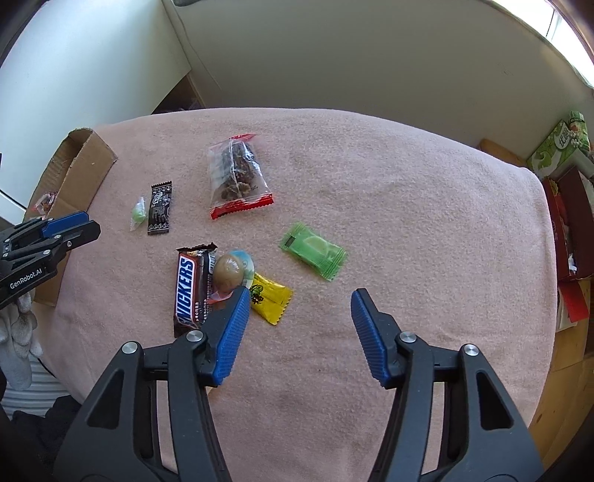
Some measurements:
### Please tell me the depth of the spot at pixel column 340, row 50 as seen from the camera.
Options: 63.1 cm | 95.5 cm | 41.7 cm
41.7 cm

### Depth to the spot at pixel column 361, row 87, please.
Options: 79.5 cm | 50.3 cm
50.3 cm

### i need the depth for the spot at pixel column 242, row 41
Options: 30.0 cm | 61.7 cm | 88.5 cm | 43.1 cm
43.1 cm

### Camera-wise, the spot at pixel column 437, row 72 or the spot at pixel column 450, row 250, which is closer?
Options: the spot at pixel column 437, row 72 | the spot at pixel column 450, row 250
the spot at pixel column 450, row 250

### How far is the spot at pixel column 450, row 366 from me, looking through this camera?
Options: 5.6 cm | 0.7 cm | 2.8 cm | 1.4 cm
5.6 cm

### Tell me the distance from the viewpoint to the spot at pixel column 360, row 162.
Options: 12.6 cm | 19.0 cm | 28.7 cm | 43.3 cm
19.0 cm

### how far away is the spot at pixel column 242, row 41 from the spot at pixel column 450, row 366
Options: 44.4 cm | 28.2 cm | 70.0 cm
70.0 cm

